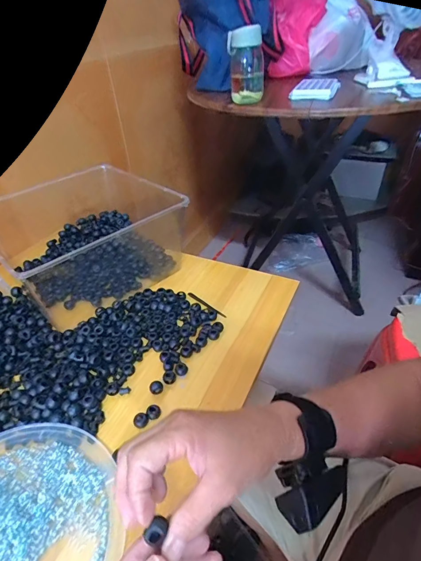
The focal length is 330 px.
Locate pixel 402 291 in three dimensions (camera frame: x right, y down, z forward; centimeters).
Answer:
(80.0, 4.5, 139.2)

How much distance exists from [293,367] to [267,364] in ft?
0.27

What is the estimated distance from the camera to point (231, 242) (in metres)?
1.52

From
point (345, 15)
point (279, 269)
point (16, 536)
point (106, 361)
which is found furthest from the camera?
point (279, 269)

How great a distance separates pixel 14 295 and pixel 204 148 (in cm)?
92.3

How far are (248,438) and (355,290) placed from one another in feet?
3.37

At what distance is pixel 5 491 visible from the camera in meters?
0.35

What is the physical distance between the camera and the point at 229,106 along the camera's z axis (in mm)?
730

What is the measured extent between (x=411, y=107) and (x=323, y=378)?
72.5 cm

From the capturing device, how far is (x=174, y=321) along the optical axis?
540mm

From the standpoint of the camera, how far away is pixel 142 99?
896 mm

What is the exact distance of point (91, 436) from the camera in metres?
0.39

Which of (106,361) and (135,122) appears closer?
(106,361)

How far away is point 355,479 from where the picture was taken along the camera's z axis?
15.79 inches

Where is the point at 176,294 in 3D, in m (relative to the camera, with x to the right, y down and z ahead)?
(-0.059, 0.025, 0.580)

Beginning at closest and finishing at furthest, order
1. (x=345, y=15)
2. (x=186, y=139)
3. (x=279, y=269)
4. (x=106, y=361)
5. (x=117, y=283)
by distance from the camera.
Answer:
(x=106, y=361) → (x=117, y=283) → (x=345, y=15) → (x=186, y=139) → (x=279, y=269)

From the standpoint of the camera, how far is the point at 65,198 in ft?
2.77

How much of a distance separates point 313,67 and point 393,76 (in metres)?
0.24

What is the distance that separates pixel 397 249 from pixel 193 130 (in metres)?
0.89

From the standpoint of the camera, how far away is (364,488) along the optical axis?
15.53 inches

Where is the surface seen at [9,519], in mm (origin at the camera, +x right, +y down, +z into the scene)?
(-199, 237, 331)

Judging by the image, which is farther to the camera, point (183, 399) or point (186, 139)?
point (186, 139)

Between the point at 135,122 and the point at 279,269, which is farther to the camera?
the point at 279,269
